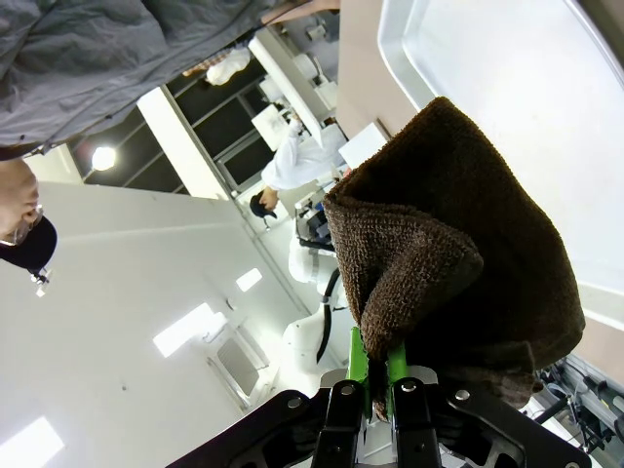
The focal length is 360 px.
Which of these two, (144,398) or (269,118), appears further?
(269,118)

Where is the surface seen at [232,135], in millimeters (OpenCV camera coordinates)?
(-1346, -1988, 6151)

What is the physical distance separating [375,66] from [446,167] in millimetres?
446

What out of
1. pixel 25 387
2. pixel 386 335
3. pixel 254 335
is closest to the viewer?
pixel 386 335

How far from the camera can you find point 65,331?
167.6 centimetres

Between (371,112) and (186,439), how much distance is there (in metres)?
2.234

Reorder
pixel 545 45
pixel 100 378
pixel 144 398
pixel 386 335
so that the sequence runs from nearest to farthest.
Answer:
pixel 386 335
pixel 545 45
pixel 100 378
pixel 144 398

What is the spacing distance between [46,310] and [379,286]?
7.045 feet

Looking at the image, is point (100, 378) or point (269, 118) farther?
point (269, 118)

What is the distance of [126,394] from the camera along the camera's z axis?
1822 mm

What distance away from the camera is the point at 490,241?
0.407 feet

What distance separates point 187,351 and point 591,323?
2.786 metres

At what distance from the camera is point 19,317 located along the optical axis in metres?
1.405

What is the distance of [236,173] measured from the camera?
618.7cm

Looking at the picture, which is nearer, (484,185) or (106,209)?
(484,185)

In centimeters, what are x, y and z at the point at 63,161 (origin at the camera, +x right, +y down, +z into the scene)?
(-376.2, -129.2, 451.6)

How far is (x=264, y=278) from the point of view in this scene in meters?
5.351

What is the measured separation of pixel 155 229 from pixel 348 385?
140.90 inches

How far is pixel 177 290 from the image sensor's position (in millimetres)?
3086

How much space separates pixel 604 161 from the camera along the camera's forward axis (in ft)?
0.593

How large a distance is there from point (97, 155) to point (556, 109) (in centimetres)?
516.6

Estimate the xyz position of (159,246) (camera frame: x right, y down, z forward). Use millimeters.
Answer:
(-1420, 13, 3234)

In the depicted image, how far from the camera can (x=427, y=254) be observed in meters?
0.110
